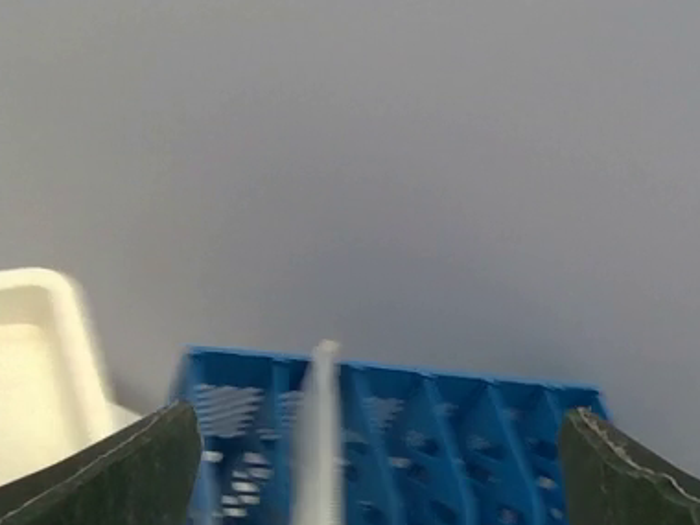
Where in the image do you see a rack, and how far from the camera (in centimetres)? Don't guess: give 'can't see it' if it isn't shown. (x=463, y=498), 42.4 centimeters
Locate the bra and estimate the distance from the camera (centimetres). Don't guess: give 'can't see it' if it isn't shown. can't see it
